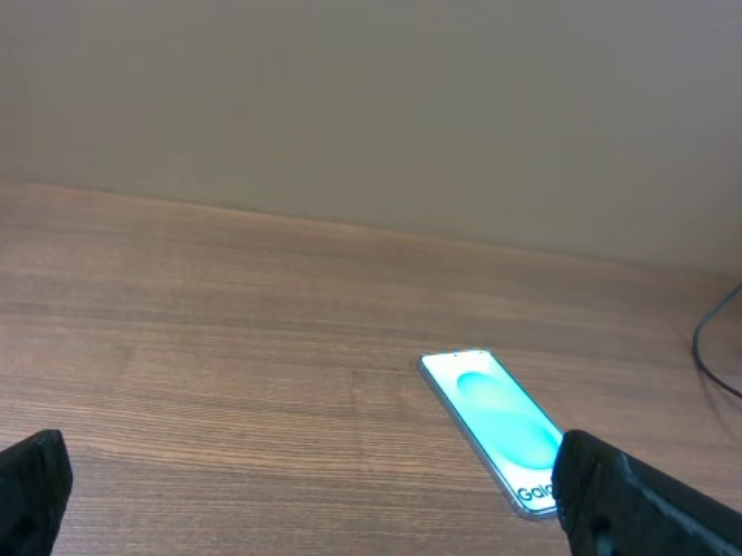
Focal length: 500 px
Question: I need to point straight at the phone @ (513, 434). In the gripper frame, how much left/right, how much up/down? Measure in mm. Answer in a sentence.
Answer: The alignment correction needed for the phone @ (513, 434) in the gripper frame is 135 mm to the right and 175 mm down.

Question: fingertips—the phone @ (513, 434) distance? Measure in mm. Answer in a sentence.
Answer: Measured at the fingertips, my distance to the phone @ (513, 434) is 293 mm.

